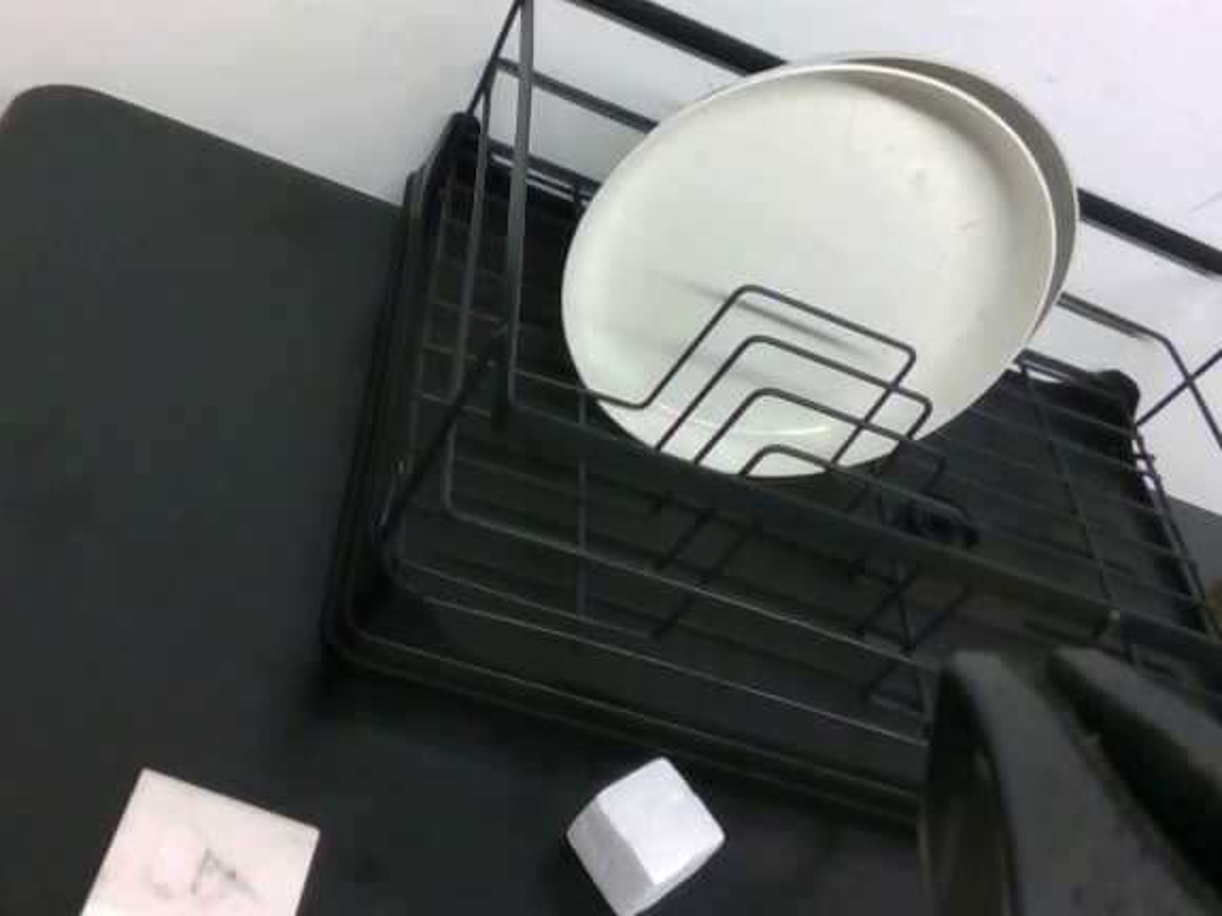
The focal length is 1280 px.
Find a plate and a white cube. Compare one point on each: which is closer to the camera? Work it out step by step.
Plate: at (827, 236), depth ≈ 53.2 cm
White cube: at (649, 832), depth ≈ 42.8 cm
Comparison: 42.8 < 53.2
Answer: white cube
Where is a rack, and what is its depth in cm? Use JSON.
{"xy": [727, 640], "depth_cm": 52.1}
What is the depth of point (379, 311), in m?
0.616
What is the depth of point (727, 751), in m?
0.484
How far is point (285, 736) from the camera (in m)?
0.430
